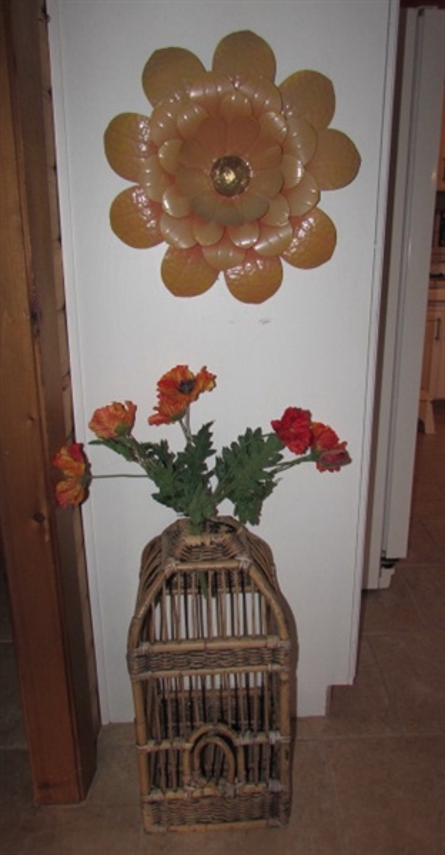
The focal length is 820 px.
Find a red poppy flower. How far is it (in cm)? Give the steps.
Position in the image: (72, 474)
Edge pixels: (72, 504), (73, 443)
Span in the image = sqrt((73 - 72)^2 + (504 - 443)^2) = 61 px
Actual span: about 11.4 cm
Depth = focal length * actual span / span in the image = 820 * 11.4 / 61 = 153.2 cm
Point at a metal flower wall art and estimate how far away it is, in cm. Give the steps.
Position in the image: (230, 167)
Edge pixels: (227, 36), (238, 299)
Span in the image = sqrt((238 - 227)^2 + (299 - 36)^2) = 263 px
Actual span: about 49.4 cm
Depth = focal length * actual span / span in the image = 820 * 49.4 / 263 = 154.0 cm
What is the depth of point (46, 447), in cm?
153.1
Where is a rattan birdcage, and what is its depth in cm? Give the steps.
Position in the image: (213, 680)
Edge pixels: (210, 525), (216, 825)
Span in the image = sqrt((216 - 210)^2 + (825 - 525)^2) = 300 px
Actual span: about 60.0 cm
Depth = focal length * actual span / span in the image = 820 * 60.0 / 300 = 164.0 cm
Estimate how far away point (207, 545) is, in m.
1.553
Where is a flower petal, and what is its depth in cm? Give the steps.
Position in the image: (127, 144)
Edge pixels: (127, 180), (130, 113)
Span in the image = sqrt((130 - 127)^2 + (180 - 113)^2) = 67 px
Actual span: about 12.5 cm
Depth = focal length * actual span / span in the image = 820 * 12.5 / 67 = 153.0 cm
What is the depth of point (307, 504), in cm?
177.5
